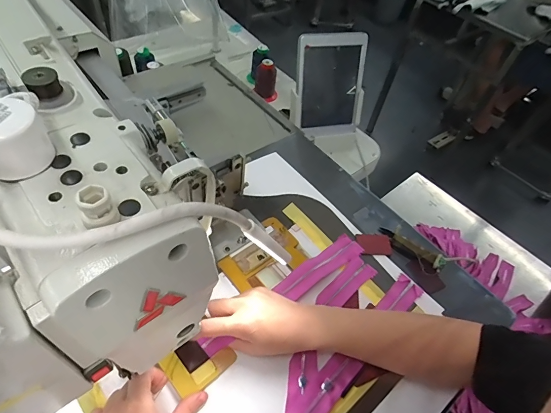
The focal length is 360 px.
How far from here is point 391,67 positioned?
207.0cm

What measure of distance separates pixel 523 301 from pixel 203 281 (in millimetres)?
830

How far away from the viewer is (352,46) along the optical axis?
73.1 cm

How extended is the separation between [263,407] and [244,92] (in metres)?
0.61

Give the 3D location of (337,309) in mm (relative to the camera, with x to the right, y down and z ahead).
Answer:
(73, 122, 425)

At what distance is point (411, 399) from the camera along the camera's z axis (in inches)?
16.07

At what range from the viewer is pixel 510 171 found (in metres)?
1.94

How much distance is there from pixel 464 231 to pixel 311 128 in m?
0.51

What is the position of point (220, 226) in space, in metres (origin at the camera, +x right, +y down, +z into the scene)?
(-0.078, 0.028, 0.511)

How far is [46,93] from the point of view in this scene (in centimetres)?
26.4

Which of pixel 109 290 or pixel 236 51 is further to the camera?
pixel 236 51

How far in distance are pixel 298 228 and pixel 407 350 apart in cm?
22.0

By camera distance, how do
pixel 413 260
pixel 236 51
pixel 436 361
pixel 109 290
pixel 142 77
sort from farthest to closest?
pixel 236 51, pixel 142 77, pixel 413 260, pixel 436 361, pixel 109 290

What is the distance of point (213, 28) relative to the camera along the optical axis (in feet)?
3.40

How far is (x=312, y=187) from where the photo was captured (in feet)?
1.97

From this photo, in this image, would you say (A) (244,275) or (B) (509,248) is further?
(B) (509,248)

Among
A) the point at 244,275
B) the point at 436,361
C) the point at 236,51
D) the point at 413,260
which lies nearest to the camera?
the point at 436,361

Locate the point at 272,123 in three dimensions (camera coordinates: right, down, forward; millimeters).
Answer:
(-6, -166, 715)

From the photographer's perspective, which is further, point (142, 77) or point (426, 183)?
point (426, 183)

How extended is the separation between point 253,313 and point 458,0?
1.63 metres

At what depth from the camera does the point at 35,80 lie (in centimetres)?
25.9

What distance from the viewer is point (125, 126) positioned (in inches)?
10.57

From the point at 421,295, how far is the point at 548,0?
1.91 meters
